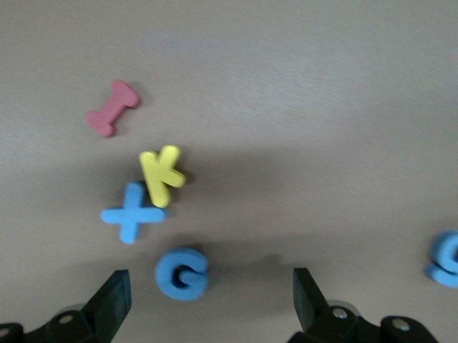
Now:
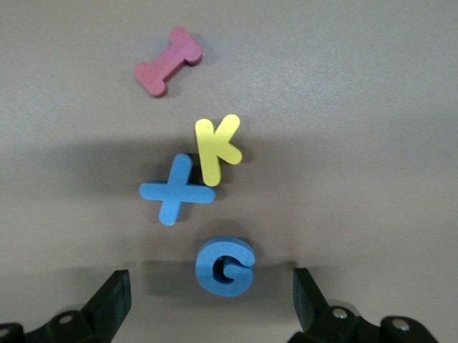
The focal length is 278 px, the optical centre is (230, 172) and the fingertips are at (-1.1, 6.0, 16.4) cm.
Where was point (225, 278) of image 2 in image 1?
[182, 284]
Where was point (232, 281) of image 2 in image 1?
[189, 287]
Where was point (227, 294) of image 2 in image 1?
[186, 297]
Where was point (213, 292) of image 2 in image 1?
[173, 297]
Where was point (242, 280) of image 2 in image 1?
[197, 285]
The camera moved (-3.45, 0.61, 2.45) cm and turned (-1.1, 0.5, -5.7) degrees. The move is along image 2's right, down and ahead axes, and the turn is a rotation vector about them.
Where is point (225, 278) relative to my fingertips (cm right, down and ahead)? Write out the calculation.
Match in image 1: (182, 284)
Lens distortion: small
With the camera's turn undone = (182, 284) rotated by (1.1, -0.5, 5.7) degrees = (169, 273)
Disparity in x = 169 − 225 = -56 px
Pixels from centre = 169 − 230 = -61 px
Depth = (focal length × move right − pixels from centre × move ahead) ÷ disparity = (278 × (-3.45) − (-61) × 2.45) ÷ (-56) = (-959.1 − (-149.45)) ÷ (-56) = -809.65 ÷ (-56) = 14.5 cm
Right of the camera = (x − centre x) × depth ÷ focal length = (225 − 230) × 14.5 ÷ 278 = -0.3 cm
Down from the camera = (y − centre y) × depth ÷ focal length = (278 − 172) × 14.5 ÷ 278 = 5.5 cm
From the fingertips = (right, down, depth) − fingertips = (-0.3, 5.5, 14.5) − (-1.1, 6.0, 16.4) = (0.8, -0.5, -1.9) cm
Is that point where the fingertips would close? yes
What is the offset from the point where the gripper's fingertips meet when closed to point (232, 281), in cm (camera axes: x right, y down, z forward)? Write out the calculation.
Match in image 1: (189, 287)
Lens distortion: small
With the camera's turn undone = (189, 287) rotated by (1.1, -0.5, 5.7) degrees = (176, 276)
Disparity in x = 176 − 232 = -56 px
Pixels from centre = 176 − 230 = -54 px
Depth = (focal length × move right − pixels from centre × move ahead) ÷ disparity = (278 × (-3.45) − (-54) × 2.45) ÷ (-56) = (-959.1 − (-132.3)) ÷ (-56) = -826.8 ÷ (-56) = 14.8 cm
Right of the camera = (x − centre x) × depth ÷ focal length = (232 − 230) × 14.8 ÷ 278 = 0.1 cm
Down from the camera = (y − centre y) × depth ÷ focal length = (281 − 172) × 14.8 ÷ 278 = 5.8 cm
From the fingertips = (right, down, depth) − fingertips = (0.1, 5.8, 14.8) − (-1.1, 6.0, 16.4) = (1.2, -0.2, -1.6) cm
Is that point where the fingertips would close? yes
